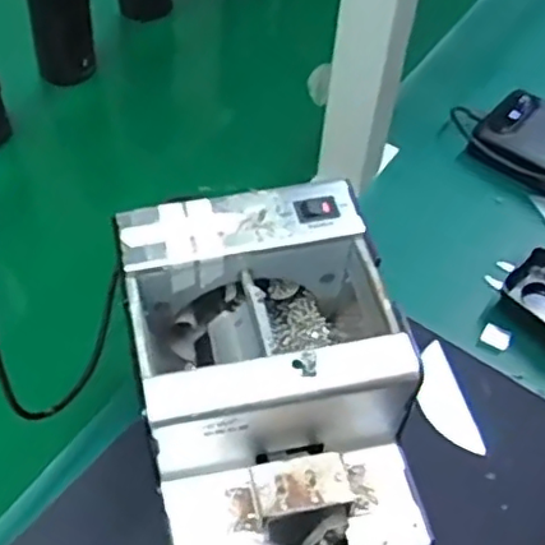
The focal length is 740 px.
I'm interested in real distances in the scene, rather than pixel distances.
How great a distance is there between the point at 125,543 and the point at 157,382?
151 mm

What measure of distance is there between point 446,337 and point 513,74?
0.316 metres

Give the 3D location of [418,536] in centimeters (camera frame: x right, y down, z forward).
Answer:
(6.9, 12.6, 34.9)

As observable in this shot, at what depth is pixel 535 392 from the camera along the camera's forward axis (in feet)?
1.653

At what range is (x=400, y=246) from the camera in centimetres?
57.0

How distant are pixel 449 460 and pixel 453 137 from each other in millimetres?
302

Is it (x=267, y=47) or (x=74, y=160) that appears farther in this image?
(x=267, y=47)

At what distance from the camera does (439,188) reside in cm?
62.5

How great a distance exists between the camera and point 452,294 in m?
0.554

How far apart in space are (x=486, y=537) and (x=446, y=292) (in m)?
0.184

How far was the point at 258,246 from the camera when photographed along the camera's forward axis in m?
0.368

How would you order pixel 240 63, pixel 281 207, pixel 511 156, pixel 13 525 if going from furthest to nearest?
pixel 240 63
pixel 511 156
pixel 13 525
pixel 281 207

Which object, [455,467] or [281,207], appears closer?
[281,207]

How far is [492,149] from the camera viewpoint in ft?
2.060

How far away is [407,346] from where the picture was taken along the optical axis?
1.105 ft

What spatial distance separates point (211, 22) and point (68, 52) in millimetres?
198

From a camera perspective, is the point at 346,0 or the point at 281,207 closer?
the point at 281,207

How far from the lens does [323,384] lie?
32.3cm

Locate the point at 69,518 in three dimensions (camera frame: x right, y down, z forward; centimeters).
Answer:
(-12.1, 14.7, 41.8)

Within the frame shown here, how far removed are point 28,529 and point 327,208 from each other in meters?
0.253

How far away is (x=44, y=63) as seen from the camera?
2.233ft

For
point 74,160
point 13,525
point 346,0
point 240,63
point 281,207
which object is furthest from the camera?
point 240,63

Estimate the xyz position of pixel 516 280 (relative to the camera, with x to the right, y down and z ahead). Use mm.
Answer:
(169, 7, 541)
